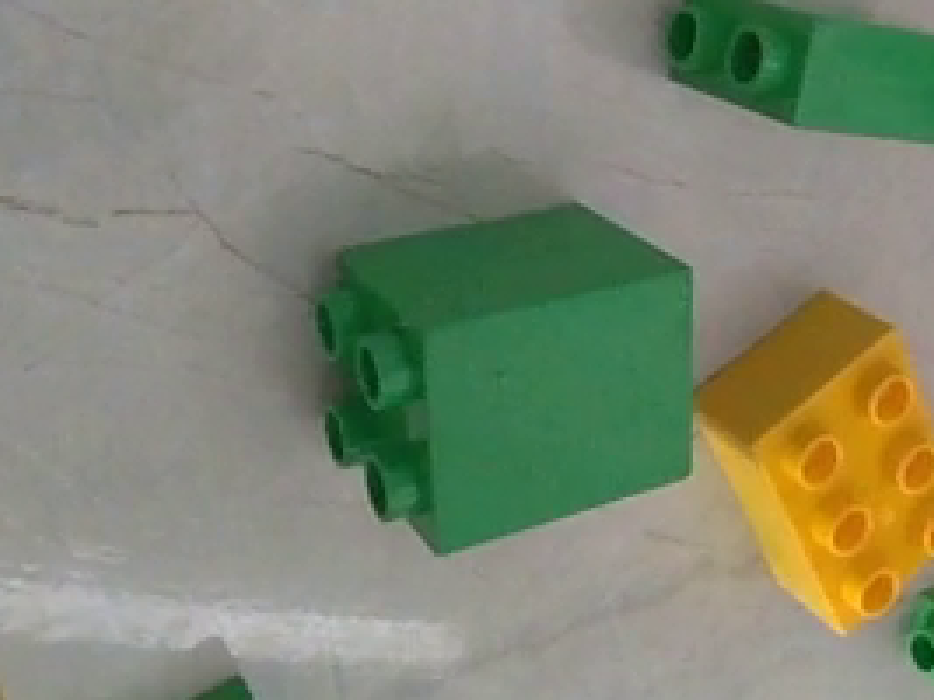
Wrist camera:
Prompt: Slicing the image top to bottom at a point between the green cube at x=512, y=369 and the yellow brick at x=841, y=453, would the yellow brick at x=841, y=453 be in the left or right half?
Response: right

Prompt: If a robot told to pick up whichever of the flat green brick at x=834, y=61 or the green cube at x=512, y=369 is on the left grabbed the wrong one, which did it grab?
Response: the flat green brick

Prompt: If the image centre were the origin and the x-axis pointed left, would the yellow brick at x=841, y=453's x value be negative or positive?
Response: negative

